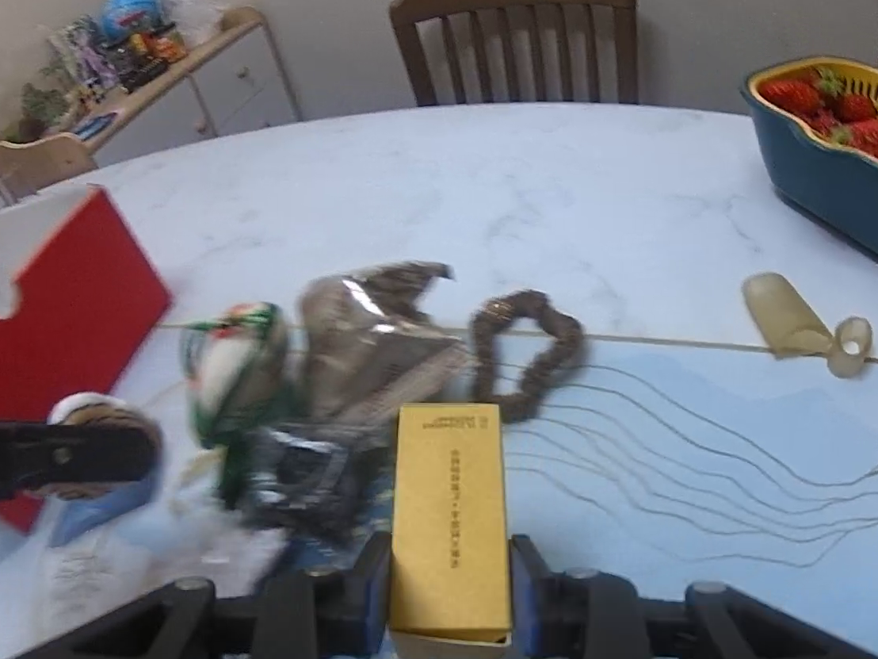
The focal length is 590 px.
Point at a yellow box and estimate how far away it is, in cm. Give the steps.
Location: (449, 501)
Edge pixels: (391, 532), (507, 532)
Size in pixels = 507 - 391 = 116 px
True size ≈ 2.8 cm
Distance from the camera = focal length * true size / size in pixels = 590 * 2.8 / 116 = 14.2 cm
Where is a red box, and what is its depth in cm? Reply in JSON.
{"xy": [59, 335], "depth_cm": 30.5}
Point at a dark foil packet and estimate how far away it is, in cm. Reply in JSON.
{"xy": [301, 473], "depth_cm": 24.5}
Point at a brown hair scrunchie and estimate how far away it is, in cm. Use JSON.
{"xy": [531, 350], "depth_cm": 29.9}
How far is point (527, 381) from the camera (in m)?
0.275
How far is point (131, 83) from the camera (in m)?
0.844
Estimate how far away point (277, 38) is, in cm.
107.4
